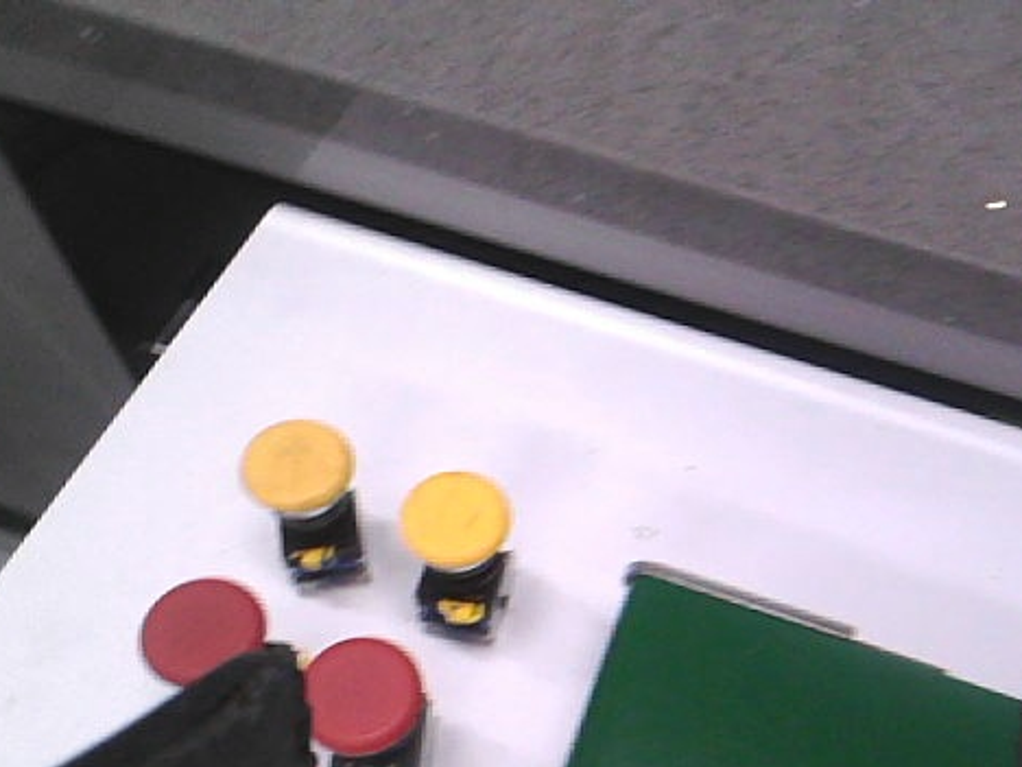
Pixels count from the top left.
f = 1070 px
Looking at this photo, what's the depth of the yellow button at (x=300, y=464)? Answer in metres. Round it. approx. 0.37 metres
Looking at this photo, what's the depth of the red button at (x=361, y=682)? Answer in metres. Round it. approx. 0.33 metres
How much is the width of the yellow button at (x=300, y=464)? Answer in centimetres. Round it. approx. 4 centimetres
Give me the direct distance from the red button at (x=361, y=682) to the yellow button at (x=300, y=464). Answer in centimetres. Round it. approx. 8 centimetres
